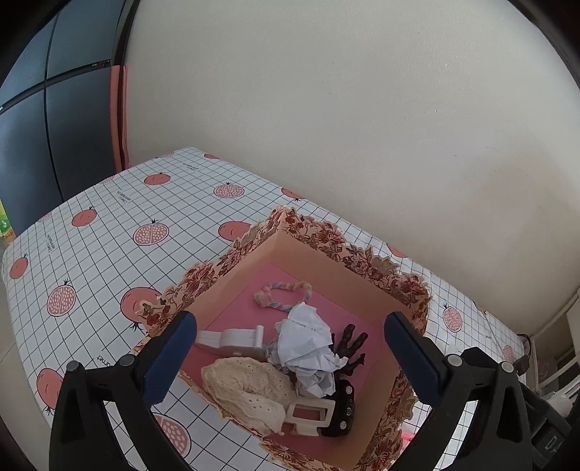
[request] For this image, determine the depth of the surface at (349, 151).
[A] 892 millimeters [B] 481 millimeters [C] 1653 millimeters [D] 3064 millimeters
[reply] B
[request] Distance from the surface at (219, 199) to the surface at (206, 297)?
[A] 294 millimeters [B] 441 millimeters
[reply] A
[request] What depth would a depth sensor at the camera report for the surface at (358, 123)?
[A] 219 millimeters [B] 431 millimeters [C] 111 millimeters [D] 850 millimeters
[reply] B
